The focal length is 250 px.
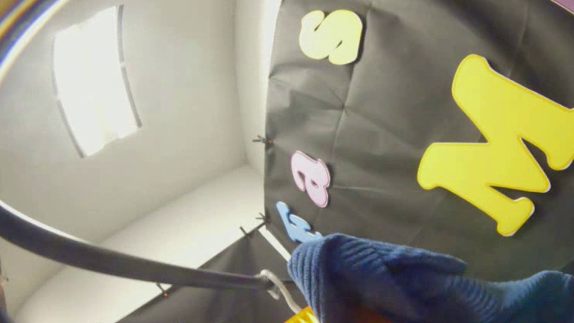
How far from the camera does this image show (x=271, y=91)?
88.3 centimetres

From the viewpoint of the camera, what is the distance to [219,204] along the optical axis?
1624mm

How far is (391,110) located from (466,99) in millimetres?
178

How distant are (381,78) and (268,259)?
92.5 cm

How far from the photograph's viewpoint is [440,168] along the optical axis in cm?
43.6

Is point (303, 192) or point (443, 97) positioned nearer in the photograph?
point (443, 97)

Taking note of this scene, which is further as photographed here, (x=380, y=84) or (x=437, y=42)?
(x=380, y=84)

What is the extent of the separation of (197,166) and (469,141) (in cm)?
169.1

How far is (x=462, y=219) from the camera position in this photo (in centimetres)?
40.8

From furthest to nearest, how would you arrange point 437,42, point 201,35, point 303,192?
point 201,35, point 303,192, point 437,42

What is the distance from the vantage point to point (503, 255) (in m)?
0.327

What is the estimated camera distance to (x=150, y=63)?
1.170 metres

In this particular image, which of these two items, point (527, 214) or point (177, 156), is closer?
point (527, 214)

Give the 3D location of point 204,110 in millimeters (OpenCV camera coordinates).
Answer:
(-561, -402, 1573)

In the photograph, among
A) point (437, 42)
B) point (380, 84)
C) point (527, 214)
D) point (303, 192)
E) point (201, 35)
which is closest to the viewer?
point (527, 214)

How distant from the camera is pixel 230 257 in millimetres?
1039

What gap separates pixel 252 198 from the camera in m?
1.640

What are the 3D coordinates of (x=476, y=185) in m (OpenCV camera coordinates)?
(0.363, 0.039, 0.374)

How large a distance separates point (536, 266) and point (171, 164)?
1891 mm

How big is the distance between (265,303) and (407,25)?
3.966 feet

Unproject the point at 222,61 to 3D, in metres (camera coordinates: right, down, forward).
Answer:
(-0.446, -0.745, 1.462)

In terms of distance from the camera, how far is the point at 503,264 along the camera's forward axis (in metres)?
0.325

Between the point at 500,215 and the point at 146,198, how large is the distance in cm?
191.0
